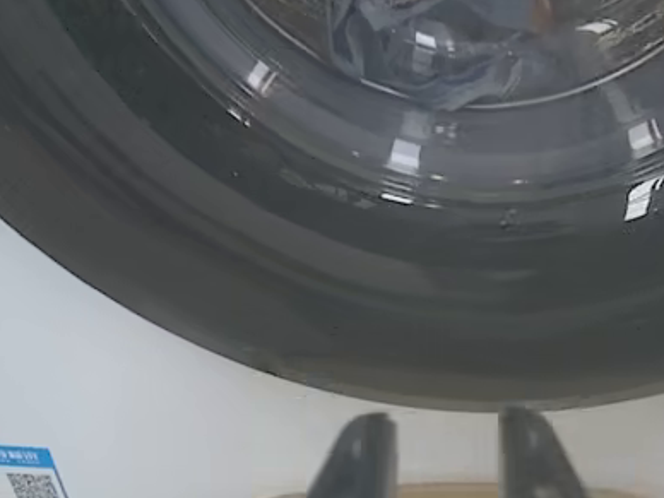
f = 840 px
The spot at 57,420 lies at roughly 18 in from the camera.
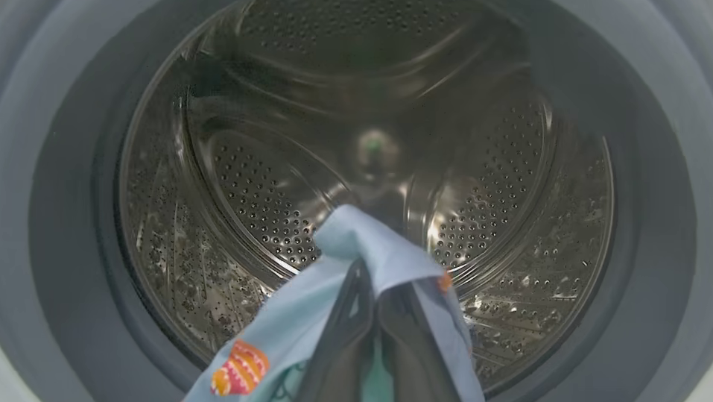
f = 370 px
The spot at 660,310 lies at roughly 6 in from the camera.
